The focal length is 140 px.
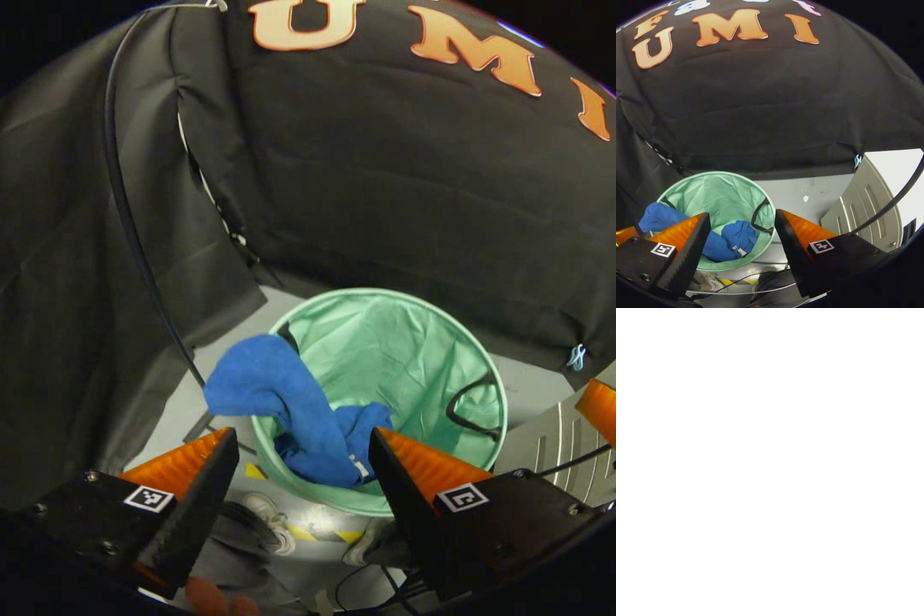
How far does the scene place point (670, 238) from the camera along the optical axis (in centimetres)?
6.6

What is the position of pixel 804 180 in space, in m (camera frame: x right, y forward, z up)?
(0.339, 1.273, -0.279)

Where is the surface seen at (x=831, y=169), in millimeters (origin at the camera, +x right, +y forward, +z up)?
(607, 1239, -167)

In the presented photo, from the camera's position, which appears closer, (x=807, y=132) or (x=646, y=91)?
(x=646, y=91)

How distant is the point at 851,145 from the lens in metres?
1.02

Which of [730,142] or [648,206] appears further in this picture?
[730,142]

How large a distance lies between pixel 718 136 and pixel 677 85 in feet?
1.44

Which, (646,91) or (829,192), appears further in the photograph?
(829,192)

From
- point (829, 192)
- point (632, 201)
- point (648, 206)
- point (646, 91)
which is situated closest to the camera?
point (648, 206)

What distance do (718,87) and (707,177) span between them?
51.6 cm

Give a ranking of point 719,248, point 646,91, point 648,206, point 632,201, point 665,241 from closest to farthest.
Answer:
point 665,241
point 648,206
point 719,248
point 646,91
point 632,201

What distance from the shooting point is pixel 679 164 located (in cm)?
92.4

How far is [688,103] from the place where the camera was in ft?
2.00

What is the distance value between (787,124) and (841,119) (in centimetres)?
41.7

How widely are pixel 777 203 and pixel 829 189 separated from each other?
0.50 m

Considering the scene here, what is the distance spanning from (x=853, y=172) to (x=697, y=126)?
1459 mm

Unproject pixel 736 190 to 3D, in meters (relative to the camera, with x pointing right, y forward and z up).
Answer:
(-0.128, 0.506, -0.163)

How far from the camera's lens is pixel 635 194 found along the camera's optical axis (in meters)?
0.59

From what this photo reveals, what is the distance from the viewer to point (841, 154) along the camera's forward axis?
109.4 centimetres

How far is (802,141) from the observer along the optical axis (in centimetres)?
94.6

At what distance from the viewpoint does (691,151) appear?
0.84 meters

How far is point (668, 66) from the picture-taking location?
0.42 metres

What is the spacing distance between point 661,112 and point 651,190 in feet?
2.11
